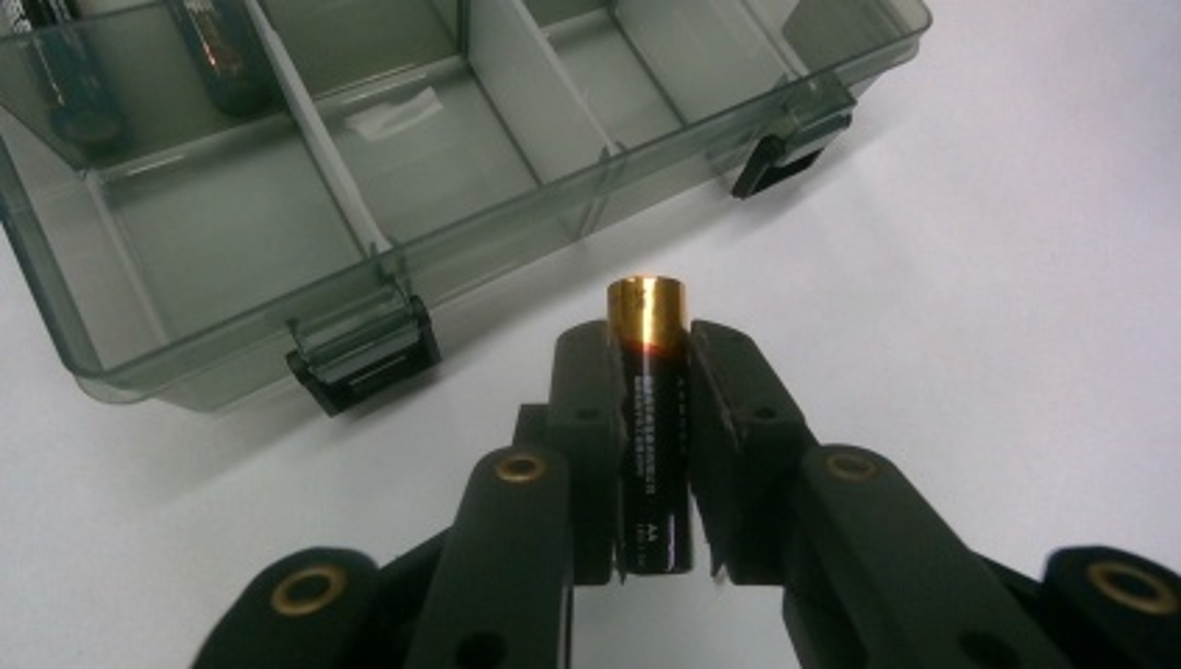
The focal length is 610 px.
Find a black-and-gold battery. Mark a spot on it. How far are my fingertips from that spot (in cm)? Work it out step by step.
Where the fingertips would meet: at (642, 374), depth ≈ 11.4 cm
Black-and-gold battery: at (644, 299), depth ≈ 9.0 cm
Ahead = object depth - fingertip depth = 9.0 - 11.4 = -2.4 cm
Right of the fingertips ≈ -0.2 cm
Down from the fingertips ≈ -1.3 cm
Distance = √(ahead² + right² + down²) = √((-2.4)² + (-0.2)² + (-1.3)²) = 2.7 cm
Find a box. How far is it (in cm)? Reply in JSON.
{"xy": [293, 163], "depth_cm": 14.8}
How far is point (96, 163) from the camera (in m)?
0.135
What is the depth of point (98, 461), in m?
0.122
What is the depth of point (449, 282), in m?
0.131
